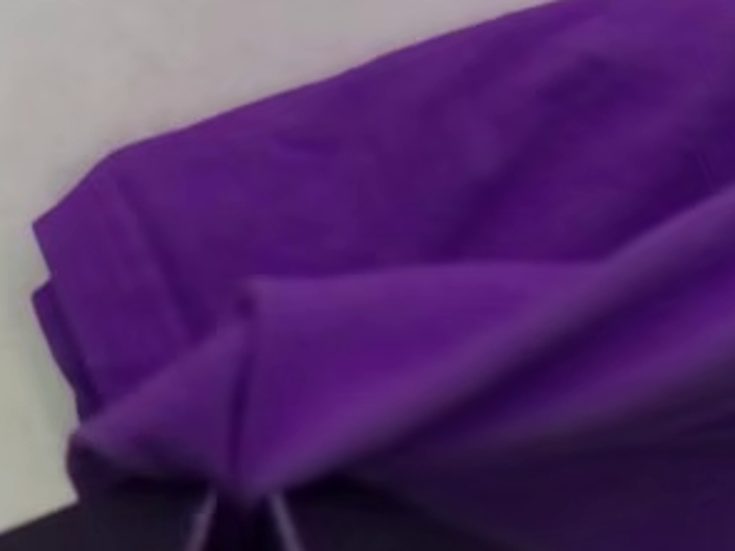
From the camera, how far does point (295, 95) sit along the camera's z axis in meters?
0.19

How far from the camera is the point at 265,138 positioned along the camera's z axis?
7.19 inches

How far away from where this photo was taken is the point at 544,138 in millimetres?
190

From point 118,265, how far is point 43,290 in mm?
19

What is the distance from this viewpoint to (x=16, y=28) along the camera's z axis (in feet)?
0.57

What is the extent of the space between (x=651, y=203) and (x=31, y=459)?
0.506 feet

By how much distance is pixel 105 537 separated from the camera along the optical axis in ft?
0.23

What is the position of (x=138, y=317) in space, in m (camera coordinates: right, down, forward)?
(-0.048, 0.009, 0.175)

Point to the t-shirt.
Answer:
(696, 203)

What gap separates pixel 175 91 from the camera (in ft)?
0.60

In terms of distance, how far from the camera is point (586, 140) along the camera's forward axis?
192mm

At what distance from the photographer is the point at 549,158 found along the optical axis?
0.19 meters

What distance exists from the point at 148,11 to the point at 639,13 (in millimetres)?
116

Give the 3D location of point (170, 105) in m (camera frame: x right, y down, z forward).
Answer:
(-0.043, -0.038, 0.184)

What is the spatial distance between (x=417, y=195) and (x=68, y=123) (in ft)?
0.26
